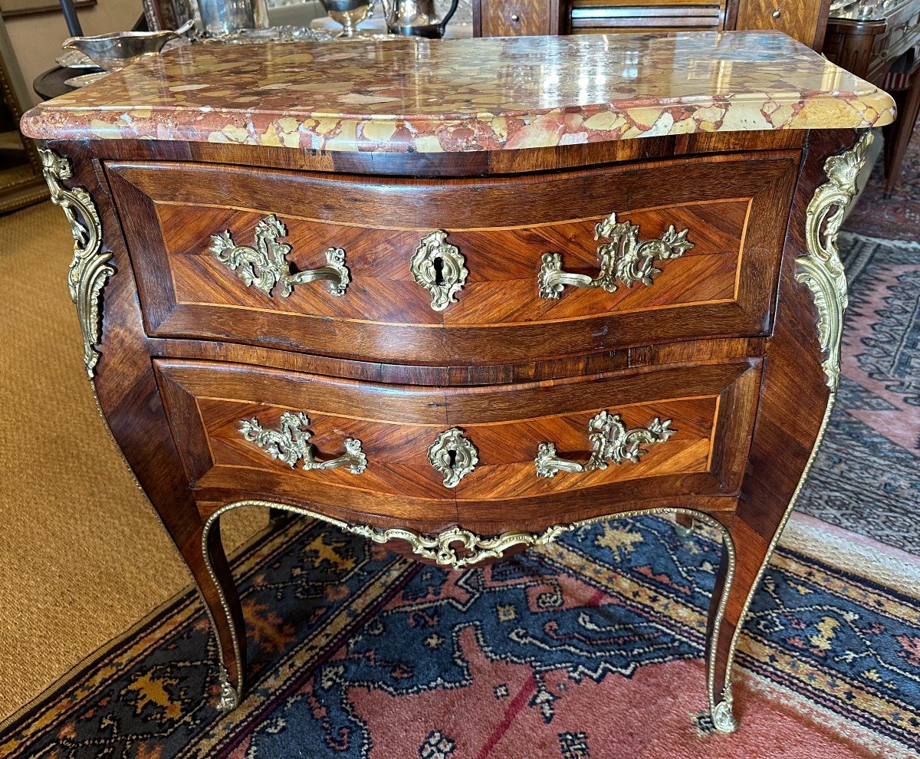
Operator: Looking at this picture, how long is the upper drawer at (455, 257) in millimeters? Leave out the unit.
Robot: 738
Operator: What is the true length of the marquetry chest of drawers at (461, 290), not its size in pixels in millimeters? Leave out the unit.
Robot: 911
Operator: Could you tell me how long the variegated marble top at (466, 96) is in the real world in millimeters? Leave out the unit.
Robot: 949
